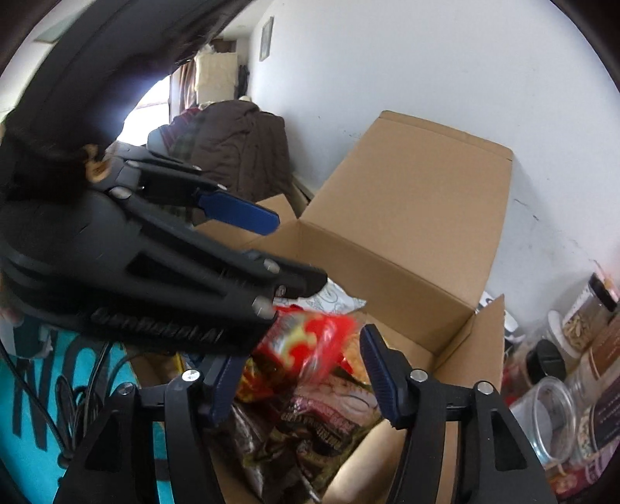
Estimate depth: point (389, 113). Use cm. approximately 31.4 centimeters
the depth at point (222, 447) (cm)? approximately 13.8 centimeters
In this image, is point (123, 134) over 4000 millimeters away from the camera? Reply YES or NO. NO
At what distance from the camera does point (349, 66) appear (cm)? approximately 50.9 centimeters
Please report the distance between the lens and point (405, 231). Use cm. approximately 24.0 centimeters
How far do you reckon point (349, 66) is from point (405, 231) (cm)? approximately 60.7 centimeters
